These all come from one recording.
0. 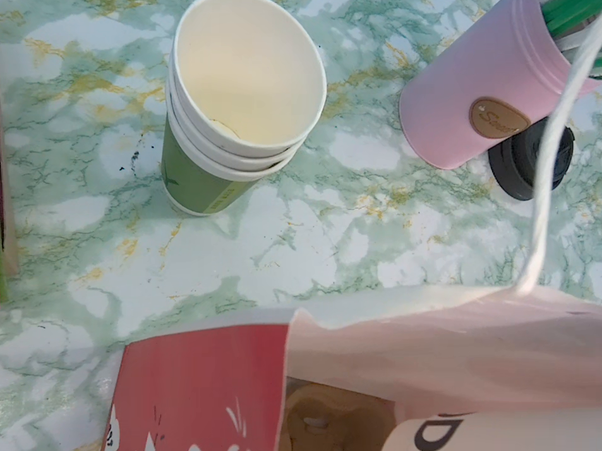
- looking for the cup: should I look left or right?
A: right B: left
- A
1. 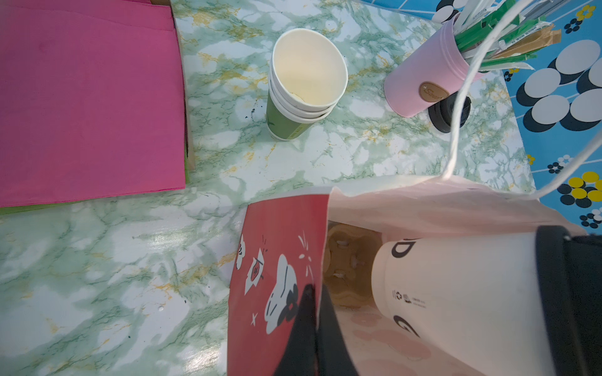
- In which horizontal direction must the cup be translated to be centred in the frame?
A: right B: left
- B
